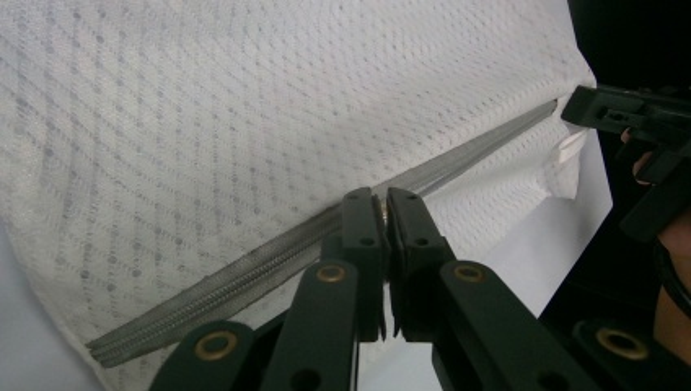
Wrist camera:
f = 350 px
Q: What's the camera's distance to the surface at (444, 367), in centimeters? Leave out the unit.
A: 6.9
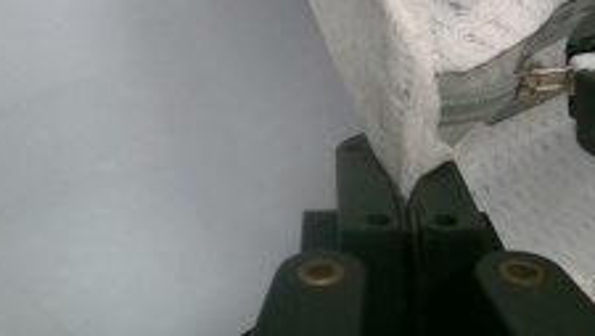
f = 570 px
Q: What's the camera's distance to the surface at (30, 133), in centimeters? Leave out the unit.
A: 13.9
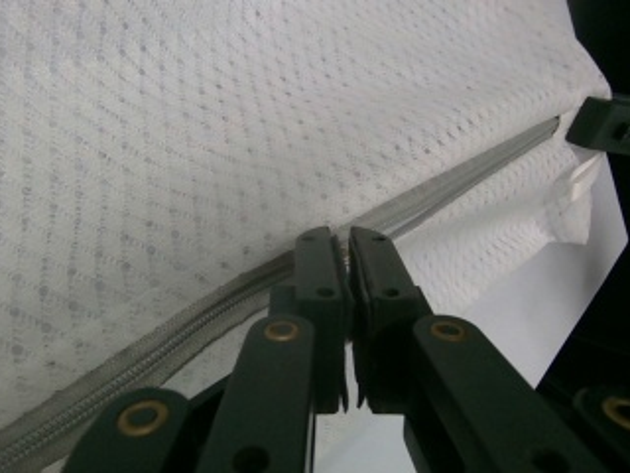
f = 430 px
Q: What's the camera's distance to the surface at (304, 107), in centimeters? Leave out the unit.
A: 13.8
